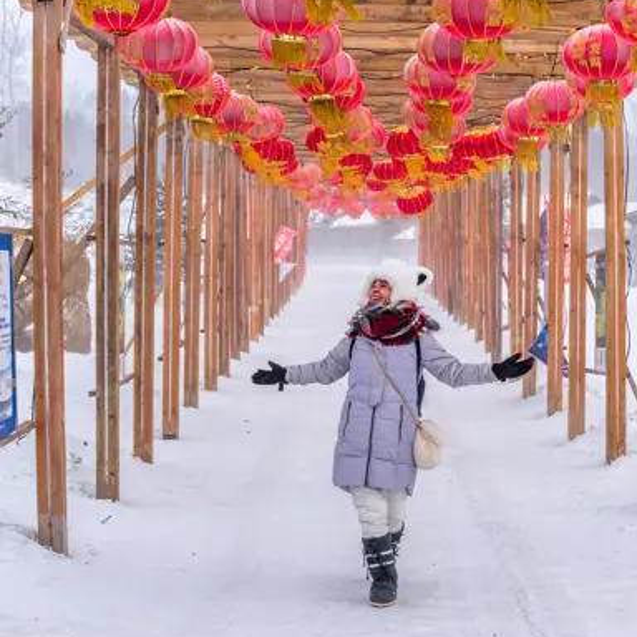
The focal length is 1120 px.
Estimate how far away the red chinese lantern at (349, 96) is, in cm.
954.7
